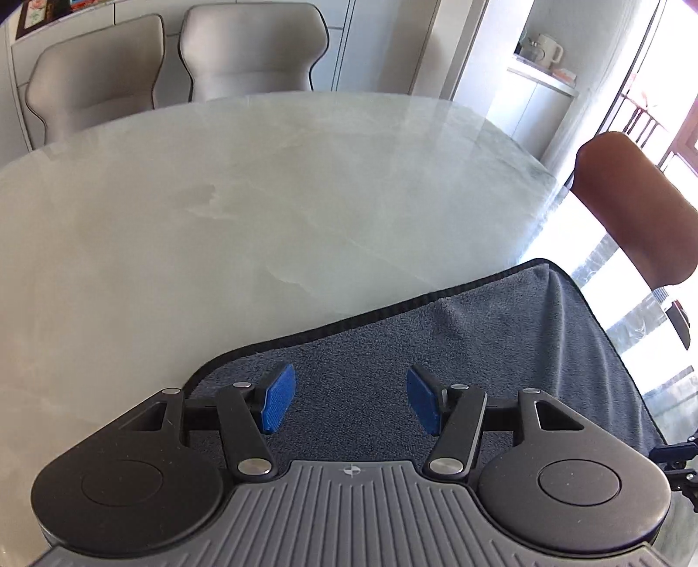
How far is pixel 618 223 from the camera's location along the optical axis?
2.123ft

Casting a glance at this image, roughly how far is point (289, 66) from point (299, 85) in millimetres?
77

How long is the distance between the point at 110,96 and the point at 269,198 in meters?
0.829

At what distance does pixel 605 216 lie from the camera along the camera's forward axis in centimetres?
68.1

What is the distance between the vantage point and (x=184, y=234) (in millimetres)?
234

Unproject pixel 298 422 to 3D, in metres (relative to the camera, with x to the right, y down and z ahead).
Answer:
(-0.030, 0.070, 0.171)

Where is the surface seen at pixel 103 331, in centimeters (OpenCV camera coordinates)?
(-16.6, 2.4, 17.3)

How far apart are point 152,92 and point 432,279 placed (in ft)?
3.000

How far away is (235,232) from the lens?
0.805 ft

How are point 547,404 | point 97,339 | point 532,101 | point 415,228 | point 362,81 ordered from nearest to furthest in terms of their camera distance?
point 547,404 → point 97,339 → point 415,228 → point 362,81 → point 532,101

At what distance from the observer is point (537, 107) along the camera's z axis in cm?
150.9

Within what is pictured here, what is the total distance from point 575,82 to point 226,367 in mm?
2486

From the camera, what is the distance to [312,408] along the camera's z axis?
177 mm

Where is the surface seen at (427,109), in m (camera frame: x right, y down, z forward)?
(0.135, -0.329, 0.505)

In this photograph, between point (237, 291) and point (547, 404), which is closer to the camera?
point (547, 404)

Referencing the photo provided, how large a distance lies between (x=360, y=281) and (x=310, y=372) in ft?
0.266

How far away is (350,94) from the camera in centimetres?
47.4

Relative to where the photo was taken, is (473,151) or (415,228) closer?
(415,228)

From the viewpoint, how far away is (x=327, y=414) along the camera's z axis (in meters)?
0.177

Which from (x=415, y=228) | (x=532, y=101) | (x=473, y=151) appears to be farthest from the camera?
(x=532, y=101)

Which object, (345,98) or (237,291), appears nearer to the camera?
(237,291)

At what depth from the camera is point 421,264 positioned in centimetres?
26.3

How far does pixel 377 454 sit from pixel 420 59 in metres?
1.527
